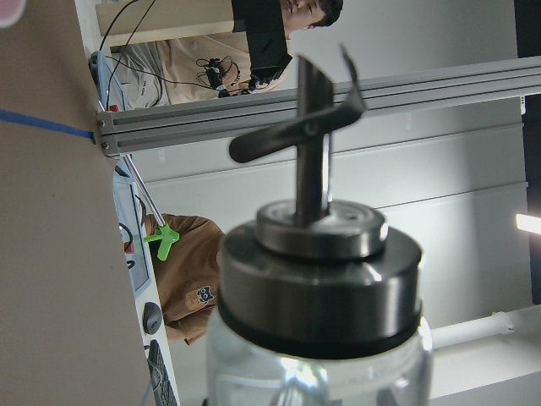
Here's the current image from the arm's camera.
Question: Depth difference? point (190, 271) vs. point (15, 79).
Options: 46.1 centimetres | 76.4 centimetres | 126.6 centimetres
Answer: 126.6 centimetres

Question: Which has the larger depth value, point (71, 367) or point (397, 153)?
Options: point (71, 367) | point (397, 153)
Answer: point (397, 153)

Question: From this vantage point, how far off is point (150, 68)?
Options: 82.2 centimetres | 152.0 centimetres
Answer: 152.0 centimetres

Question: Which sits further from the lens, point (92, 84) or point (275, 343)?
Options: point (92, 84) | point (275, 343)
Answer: point (92, 84)

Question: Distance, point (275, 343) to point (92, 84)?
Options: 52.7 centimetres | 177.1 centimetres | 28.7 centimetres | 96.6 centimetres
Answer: 52.7 centimetres

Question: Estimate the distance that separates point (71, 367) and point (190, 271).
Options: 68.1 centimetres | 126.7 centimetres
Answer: 126.7 centimetres

